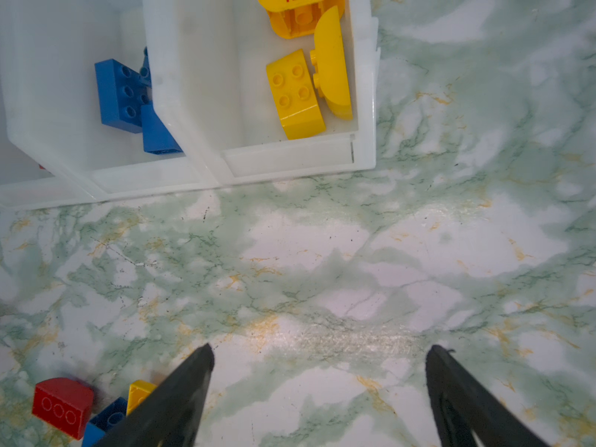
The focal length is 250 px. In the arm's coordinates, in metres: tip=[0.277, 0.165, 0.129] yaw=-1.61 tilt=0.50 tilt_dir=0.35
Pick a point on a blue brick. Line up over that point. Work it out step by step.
Blue brick: at (121, 89)
Where the gripper would land: (342, 280)
Error right in the picture ≈ -0.183 m
Error up in the picture ≈ 0.152 m
Picture right, in the arm's axes = (cos(yaw), sin(yaw)) = (cos(-1.61), sin(-1.61)) = (-0.039, -0.999)
Picture up, in the arm's axes = (-sin(yaw), cos(yaw)) = (0.999, -0.039)
Move = error right × picture right + error up × picture up = -0.183 × (-0.039, -0.999) + 0.152 × (0.999, -0.039) = (0.159, 0.177) m
Goal = tip + move = (0.277, 0.165) + (0.159, 0.177) = (0.436, 0.342) m
Distance to move = √(0.159² + 0.177²) = 0.238 m
Lined up before the move (within 0.02 m)? 0.238 ≥ 0.02, so no
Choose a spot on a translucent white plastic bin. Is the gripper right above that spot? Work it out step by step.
Translucent white plastic bin: at (214, 42)
Where the gripper would land: (342, 280)
Error right in the picture ≈ -0.088 m
Error up in the picture ≈ 0.168 m
Picture right, in the arm's axes = (cos(yaw), sin(yaw)) = (cos(-1.61), sin(-1.61)) = (-0.039, -0.999)
Picture up, in the arm's axes = (-sin(yaw), cos(yaw)) = (0.999, -0.039)
Move = error right × picture right + error up × picture up = -0.088 × (-0.039, -0.999) + 0.168 × (0.999, -0.039) = (0.171, 0.081) m
Goal = tip + move = (0.277, 0.165) + (0.171, 0.081) = (0.448, 0.246) m
Distance to move = √(0.171² + 0.081²) = 0.189 m
Lined up (within 0.02 m)? 0.189 ≥ 0.02, so no
